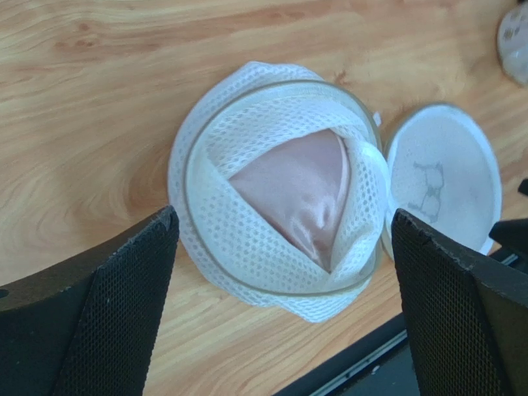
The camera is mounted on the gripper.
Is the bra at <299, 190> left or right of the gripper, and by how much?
0.9 centimeters to the right
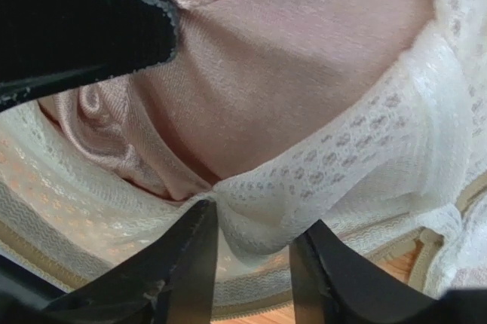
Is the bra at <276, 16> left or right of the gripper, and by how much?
0.5 centimeters to the right
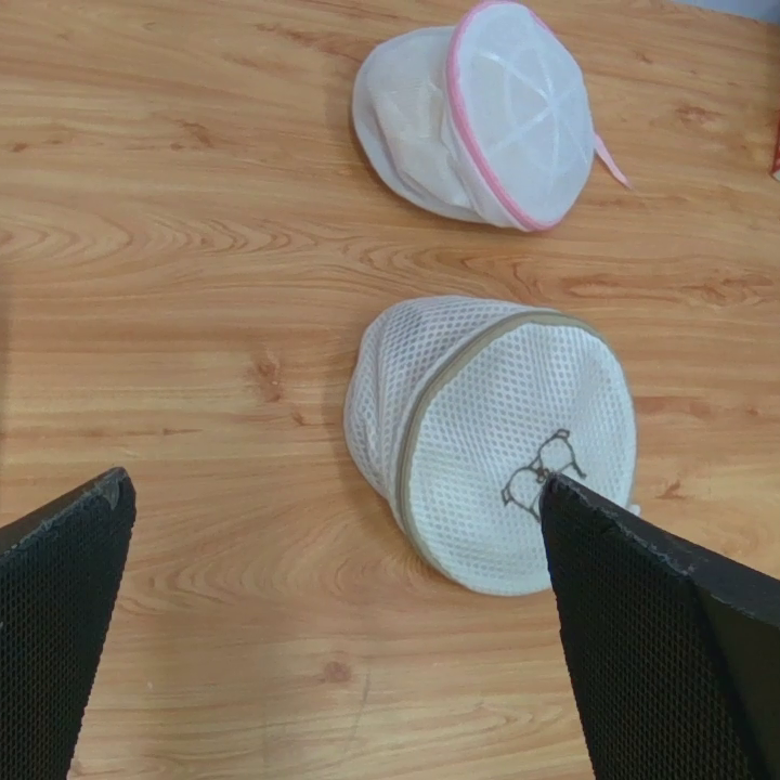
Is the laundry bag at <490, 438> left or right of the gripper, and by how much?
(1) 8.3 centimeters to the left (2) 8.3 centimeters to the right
(2) 8.3 centimeters to the right
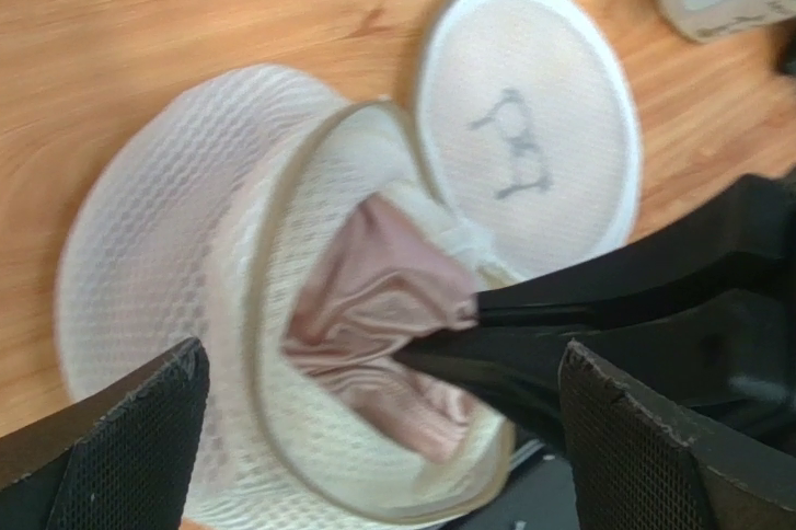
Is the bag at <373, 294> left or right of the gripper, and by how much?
0.3 centimeters to the left
